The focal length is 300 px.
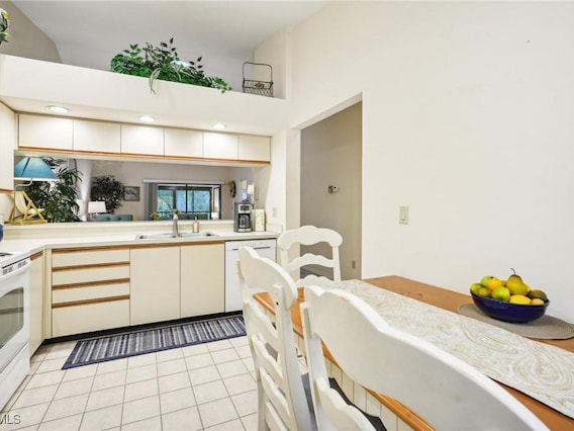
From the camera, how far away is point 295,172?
3.39 metres

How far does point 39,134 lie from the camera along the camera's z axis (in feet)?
8.44

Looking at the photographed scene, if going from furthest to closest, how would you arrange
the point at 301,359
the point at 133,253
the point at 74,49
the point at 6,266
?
the point at 74,49, the point at 133,253, the point at 301,359, the point at 6,266

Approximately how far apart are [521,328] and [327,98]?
7.49 feet

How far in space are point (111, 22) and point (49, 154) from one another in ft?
5.00

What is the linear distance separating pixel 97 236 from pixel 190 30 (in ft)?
7.96

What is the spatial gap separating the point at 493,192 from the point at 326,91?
5.79ft

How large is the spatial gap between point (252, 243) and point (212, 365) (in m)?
1.30

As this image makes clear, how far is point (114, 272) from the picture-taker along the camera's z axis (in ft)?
8.44

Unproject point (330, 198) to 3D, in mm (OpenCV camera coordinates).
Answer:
(649, -250, 4472)

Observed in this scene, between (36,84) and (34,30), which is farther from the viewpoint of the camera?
(34,30)

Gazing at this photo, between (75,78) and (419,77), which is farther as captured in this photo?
(75,78)

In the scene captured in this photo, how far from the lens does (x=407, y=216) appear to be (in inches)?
76.3

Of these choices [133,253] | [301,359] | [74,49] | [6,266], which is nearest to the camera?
[6,266]

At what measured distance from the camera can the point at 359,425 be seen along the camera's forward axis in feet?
1.65

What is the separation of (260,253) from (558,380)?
8.71ft

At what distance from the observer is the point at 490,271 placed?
4.91 ft

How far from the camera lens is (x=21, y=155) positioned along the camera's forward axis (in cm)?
269

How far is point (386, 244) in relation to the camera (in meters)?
2.12

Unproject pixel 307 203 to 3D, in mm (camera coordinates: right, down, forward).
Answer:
(309, -179, 4570)

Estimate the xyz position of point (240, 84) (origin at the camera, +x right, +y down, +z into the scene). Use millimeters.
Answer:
(-687, -1892, 4254)

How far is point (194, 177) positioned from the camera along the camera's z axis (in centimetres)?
353

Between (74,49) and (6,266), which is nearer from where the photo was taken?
(6,266)
